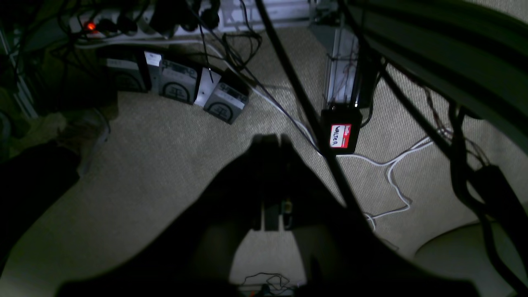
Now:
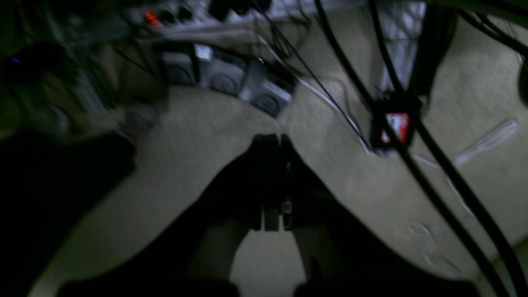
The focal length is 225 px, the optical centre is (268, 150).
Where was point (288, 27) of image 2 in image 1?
[240, 39]
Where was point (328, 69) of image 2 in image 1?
[281, 81]
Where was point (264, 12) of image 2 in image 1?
[211, 29]
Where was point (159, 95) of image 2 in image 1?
[107, 100]
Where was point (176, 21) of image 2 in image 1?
[119, 32]
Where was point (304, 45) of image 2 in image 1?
[256, 57]
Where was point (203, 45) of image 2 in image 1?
[153, 53]
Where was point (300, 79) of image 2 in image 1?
[254, 89]
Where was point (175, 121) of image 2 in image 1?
[127, 126]
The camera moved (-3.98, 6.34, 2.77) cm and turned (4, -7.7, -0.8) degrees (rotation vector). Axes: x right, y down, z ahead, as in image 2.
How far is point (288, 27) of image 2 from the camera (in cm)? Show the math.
Match in image 1: (240, 39)
Lens distortion: small
With the camera's turn undone = (240, 39) rotated by (-4, 7.7, 0.8) degrees = (272, 58)
Disparity in y = 58 − 27 = 31 px
Pixels from centre = 58 − 150 = -92 px
Depth = (focal length × move down − pixels from centre × move ahead) ÷ disparity = (225 × 6.34 − (-92) × 2.77) ÷ 31 = (1426.5 − (-254.84)) ÷ 31 = 1681.34 ÷ 31 = 54.2 cm
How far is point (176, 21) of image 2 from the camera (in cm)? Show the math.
Match in image 1: (119, 32)
Lens distortion: small
With the camera's turn undone = (119, 32) rotated by (-4, 7.7, 0.8) degrees = (164, 57)
Disparity in y = 57 − 21 = 36 px
Pixels from centre = 57 − 150 = -93 px
Depth = (focal length × move down − pixels from centre × move ahead) ÷ disparity = (225 × 6.34 − (-93) × 2.77) ÷ 36 = (1426.5 − (-257.61)) ÷ 36 = 1684.11 ÷ 36 = 46.8 cm
